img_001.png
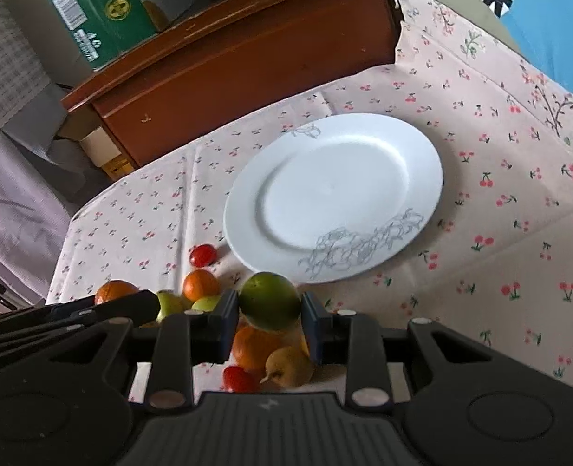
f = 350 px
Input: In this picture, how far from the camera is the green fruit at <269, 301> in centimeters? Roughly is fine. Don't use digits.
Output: thirteen centimetres
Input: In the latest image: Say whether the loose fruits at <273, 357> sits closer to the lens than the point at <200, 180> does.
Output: yes
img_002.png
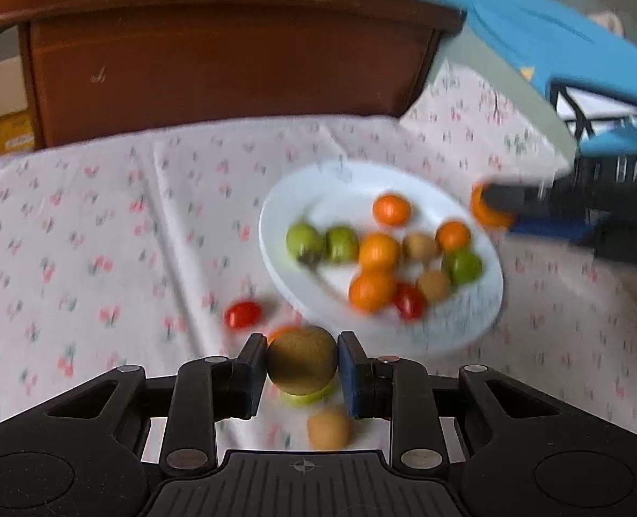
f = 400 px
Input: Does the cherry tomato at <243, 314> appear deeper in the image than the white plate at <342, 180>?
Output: no
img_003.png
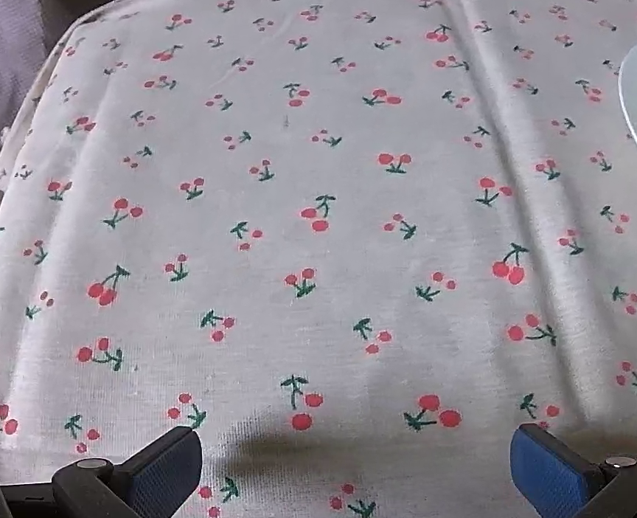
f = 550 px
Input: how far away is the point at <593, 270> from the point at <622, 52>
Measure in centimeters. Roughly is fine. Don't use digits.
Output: seventeen centimetres
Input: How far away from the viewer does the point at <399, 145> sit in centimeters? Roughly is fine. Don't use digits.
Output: twenty-four centimetres
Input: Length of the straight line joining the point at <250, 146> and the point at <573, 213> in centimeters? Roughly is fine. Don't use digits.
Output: fourteen centimetres
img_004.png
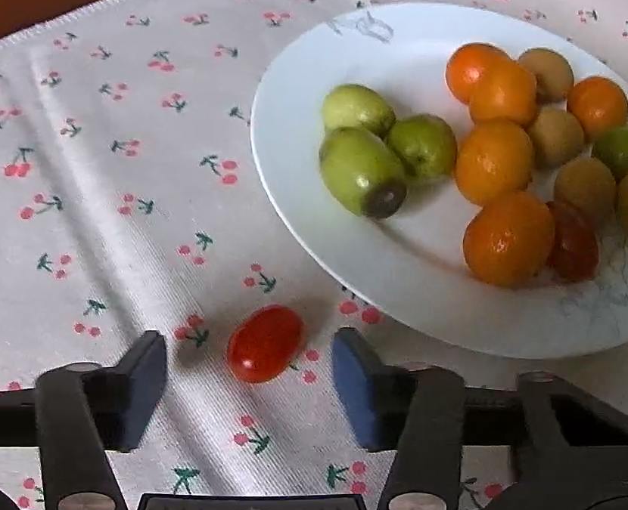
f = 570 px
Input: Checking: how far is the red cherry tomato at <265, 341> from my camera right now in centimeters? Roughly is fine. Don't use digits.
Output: seventeen centimetres
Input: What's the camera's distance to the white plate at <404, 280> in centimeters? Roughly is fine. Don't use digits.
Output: eighteen centimetres
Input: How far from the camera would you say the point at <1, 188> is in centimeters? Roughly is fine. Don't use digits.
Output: twenty-one centimetres
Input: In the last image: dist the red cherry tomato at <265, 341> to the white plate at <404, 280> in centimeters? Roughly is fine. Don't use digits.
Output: five centimetres
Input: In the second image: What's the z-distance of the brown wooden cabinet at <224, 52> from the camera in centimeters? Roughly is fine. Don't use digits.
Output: thirty-four centimetres
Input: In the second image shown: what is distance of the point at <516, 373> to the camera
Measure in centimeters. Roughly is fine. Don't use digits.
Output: twenty-six centimetres
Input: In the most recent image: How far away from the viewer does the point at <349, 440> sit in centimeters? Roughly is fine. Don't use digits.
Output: sixteen centimetres
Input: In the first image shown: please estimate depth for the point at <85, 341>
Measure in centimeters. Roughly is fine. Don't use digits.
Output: eight centimetres
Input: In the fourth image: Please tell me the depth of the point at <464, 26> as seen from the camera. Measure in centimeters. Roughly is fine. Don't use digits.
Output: twenty-eight centimetres
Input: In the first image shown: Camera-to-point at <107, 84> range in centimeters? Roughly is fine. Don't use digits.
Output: thirty-eight centimetres
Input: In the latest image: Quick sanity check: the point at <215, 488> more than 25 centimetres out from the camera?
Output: no
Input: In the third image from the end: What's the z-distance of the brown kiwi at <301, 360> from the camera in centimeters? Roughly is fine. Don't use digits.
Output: fourteen centimetres
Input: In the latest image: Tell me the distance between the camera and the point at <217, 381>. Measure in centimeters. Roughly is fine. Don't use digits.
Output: seventeen centimetres
